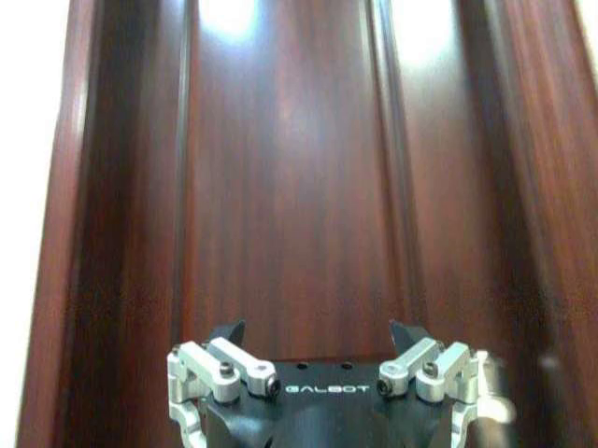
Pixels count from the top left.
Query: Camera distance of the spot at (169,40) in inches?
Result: approx. 19.7 inches
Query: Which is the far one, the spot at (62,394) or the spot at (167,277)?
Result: the spot at (167,277)
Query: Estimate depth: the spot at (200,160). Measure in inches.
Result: approx. 16.8 inches
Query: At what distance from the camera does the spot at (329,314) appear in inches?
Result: approx. 14.2 inches
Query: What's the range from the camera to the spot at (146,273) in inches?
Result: approx. 17.1 inches
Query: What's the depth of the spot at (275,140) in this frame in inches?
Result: approx. 16.1 inches
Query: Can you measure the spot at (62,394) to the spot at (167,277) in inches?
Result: approx. 5.7 inches
